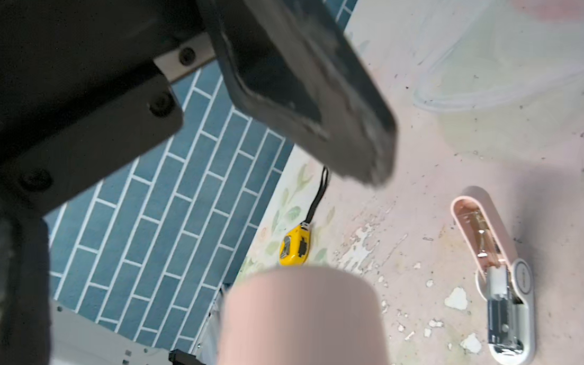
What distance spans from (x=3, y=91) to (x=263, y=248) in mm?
602

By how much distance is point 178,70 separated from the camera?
10.3 centimetres

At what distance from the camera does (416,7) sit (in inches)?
20.44

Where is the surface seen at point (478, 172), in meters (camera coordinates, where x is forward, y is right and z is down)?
(0.318, 0.166, -0.007)

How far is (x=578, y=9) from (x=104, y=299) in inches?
32.09

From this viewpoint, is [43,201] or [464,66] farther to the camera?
[464,66]

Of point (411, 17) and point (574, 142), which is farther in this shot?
point (411, 17)

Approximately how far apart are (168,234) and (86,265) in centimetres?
15.9

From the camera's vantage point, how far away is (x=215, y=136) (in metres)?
0.727

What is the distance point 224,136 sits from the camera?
2.407 ft

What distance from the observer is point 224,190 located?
75.3 cm

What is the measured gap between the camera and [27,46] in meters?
0.083

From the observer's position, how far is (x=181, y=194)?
0.723 meters

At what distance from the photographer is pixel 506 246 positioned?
0.779 ft

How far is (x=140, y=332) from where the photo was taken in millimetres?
746

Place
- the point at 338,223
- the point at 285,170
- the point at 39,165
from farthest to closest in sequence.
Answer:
the point at 285,170
the point at 338,223
the point at 39,165

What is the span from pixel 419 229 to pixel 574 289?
14.3cm

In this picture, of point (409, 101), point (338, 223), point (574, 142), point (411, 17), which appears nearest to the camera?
point (574, 142)

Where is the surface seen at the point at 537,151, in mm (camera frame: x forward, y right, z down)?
(279, 191, -22)

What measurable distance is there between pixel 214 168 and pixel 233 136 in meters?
0.071

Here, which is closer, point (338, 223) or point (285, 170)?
point (338, 223)

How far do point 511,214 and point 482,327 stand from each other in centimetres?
8.5

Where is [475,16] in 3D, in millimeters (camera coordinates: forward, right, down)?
(406, 201, -168)
